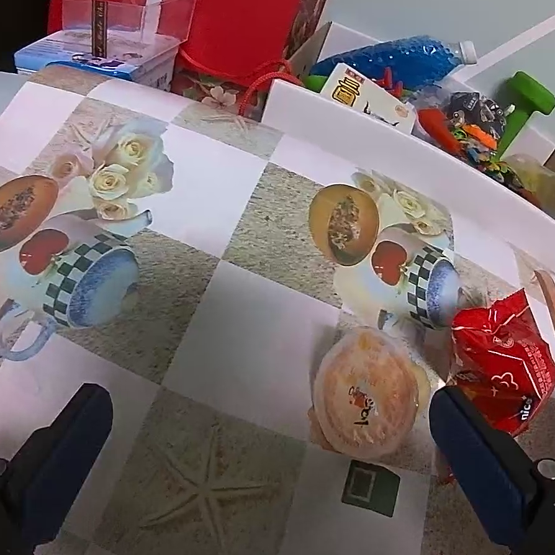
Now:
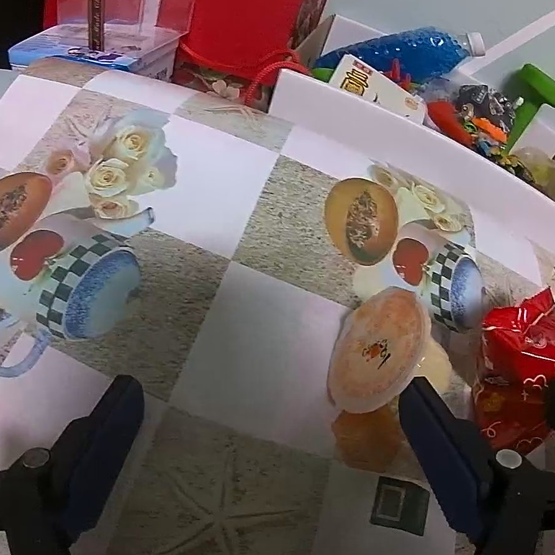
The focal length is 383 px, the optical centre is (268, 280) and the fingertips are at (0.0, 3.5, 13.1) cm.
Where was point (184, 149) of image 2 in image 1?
[180, 156]
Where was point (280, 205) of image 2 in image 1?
[267, 209]
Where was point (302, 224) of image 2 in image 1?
[287, 227]
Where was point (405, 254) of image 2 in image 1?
[384, 255]
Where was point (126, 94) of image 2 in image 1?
[127, 103]
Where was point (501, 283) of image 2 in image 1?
[478, 284]
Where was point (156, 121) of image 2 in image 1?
[155, 130]
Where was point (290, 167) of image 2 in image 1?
[278, 174]
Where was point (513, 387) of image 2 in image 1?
[483, 383]
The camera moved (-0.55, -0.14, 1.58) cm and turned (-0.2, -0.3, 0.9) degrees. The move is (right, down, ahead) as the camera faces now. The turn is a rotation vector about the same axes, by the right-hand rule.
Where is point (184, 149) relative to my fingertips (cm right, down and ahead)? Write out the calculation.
In image 1: (180, 156)
Lens distortion: small
Corrected for the turn = (180, 156) rotated by (0.2, 0.3, -0.9) degrees = (180, 156)
Shift in y = 156 - 149 = 7 px, too small to triangulate
Estimated depth ≈ 18.0 cm
Right of the camera ≈ -4.2 cm
Down from the camera ≈ -6.5 cm
Offset = (right, down, depth) - fingertips = (-4.2, -6.5, 18.0) - (0.0, 3.5, 13.1) = (-4.2, -10.0, 4.9) cm
Would closing now pinch that exact spot? no
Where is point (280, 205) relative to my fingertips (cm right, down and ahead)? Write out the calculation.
In image 1: (267, 209)
Lens distortion: small
Corrected for the turn = (267, 209) rotated by (0.2, 0.3, -0.9) degrees = (268, 208)
Shift in x = 268 - 280 = -12 px
Pixels from centre = 268 - 268 = 0 px
Depth = (focal length × move right - pixels from centre × move ahead) / shift = (383 × (-0.55) - 0 × 1.58) / (-12) = (-210.65 - 0) / (-12) = -210.65 / (-12) = 17.6 cm
Right of the camera = (x - centre x) × depth / focal length = (280 - 268) × 17.6 / 383 = 0.6 cm
Down from the camera = (y - centre y) × depth / focal length = (205 - 280) × 17.6 / 383 = -3.4 cm
Offset = (right, down, depth) - fingertips = (0.6, -3.4, 17.6) - (0.0, 3.5, 13.1) = (0.6, -6.9, 4.5) cm
Would closing now pinch that exact spot? no
